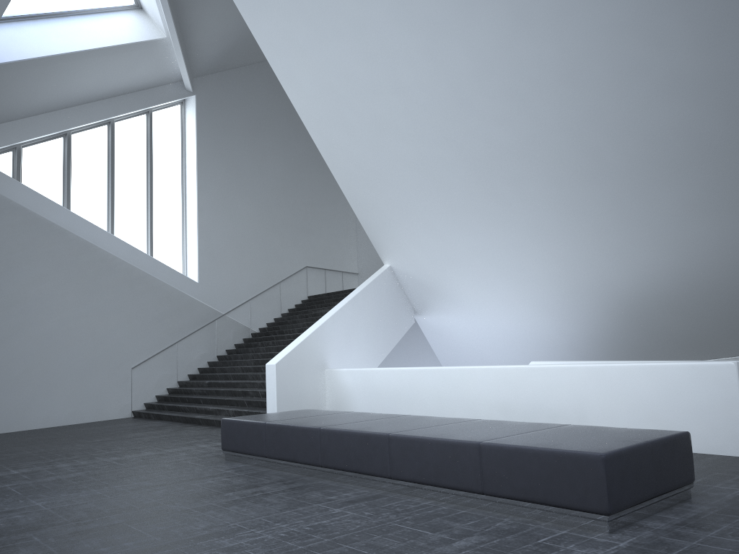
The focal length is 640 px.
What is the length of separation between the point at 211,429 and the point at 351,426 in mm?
6582

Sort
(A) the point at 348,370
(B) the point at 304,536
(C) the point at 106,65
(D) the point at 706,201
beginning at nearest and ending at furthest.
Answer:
1. (B) the point at 304,536
2. (D) the point at 706,201
3. (A) the point at 348,370
4. (C) the point at 106,65

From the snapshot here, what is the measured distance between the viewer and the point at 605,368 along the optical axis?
8675 millimetres

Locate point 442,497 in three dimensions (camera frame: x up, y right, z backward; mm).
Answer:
(-2008, 660, -5828)

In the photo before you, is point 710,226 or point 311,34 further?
point 311,34

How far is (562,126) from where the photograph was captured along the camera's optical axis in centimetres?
955

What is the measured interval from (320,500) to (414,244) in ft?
32.3

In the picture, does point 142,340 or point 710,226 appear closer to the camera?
point 710,226

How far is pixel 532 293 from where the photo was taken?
547 inches

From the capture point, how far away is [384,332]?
54.0ft

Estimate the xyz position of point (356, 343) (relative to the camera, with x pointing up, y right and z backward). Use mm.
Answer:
(-1558, -295, -14939)

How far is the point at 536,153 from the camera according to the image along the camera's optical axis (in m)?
10.3

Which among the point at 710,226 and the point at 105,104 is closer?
the point at 710,226

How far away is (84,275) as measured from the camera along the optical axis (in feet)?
52.6

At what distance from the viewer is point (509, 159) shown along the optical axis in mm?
10862

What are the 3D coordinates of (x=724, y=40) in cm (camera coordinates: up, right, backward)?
(263, 394, -710)

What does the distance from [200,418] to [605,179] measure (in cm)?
945

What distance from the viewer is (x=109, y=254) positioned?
1669 cm

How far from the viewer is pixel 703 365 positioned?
304 inches

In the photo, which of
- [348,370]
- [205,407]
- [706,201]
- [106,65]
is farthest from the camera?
[106,65]

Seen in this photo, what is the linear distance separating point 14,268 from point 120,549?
11.8m

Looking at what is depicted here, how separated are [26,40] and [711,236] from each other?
1387 cm

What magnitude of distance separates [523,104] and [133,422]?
11435 mm
